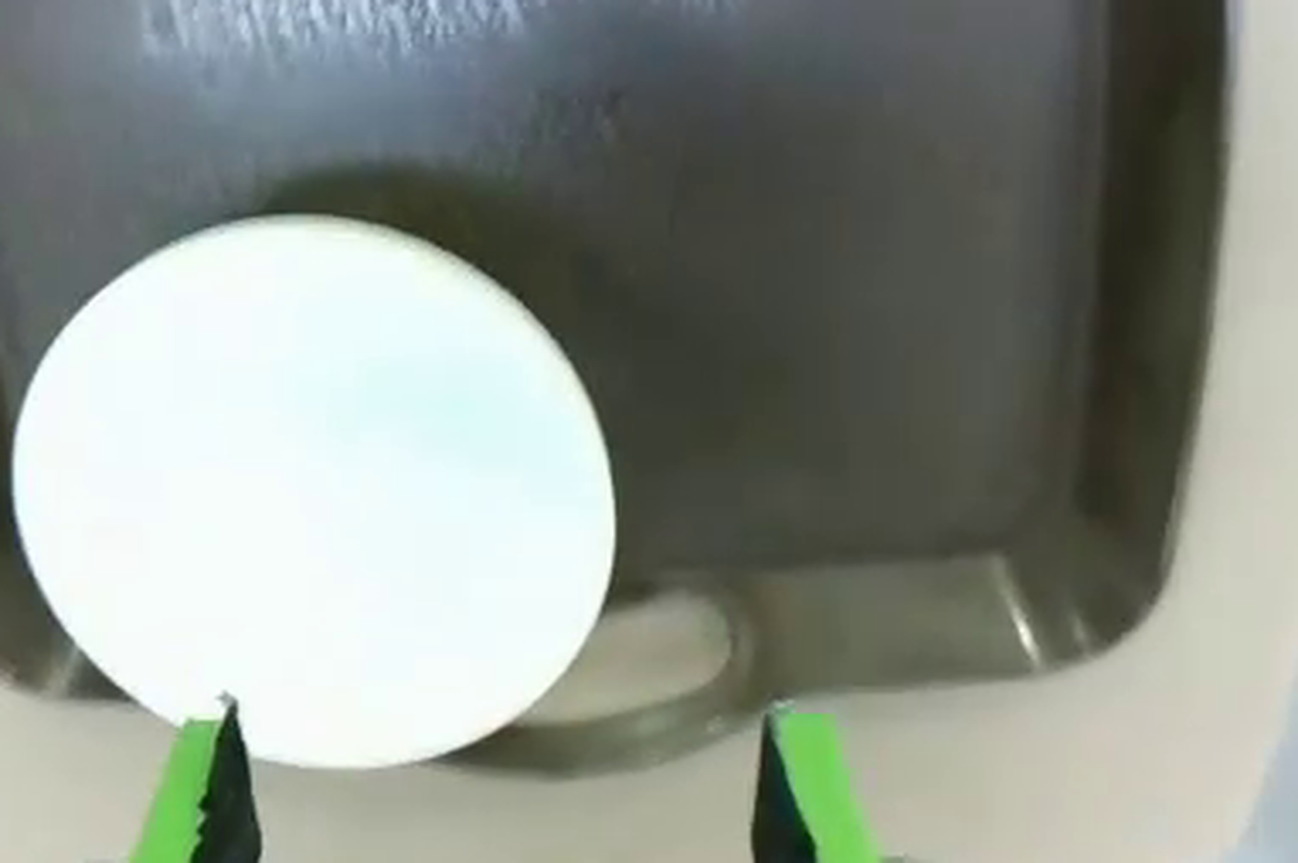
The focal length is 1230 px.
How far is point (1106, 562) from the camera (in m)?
0.261
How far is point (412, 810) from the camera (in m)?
0.325
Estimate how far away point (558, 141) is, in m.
0.244
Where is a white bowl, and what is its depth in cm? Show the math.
Position in the image: (314, 473)
Edges: (15, 492), (609, 492)
Apparent span = 609 - 15 = 594 px
Physical span ≈ 11.1 cm
Distance from the camera = focal length × physical span / apparent span = 1230 × 11.1 / 594 = 23.0 cm
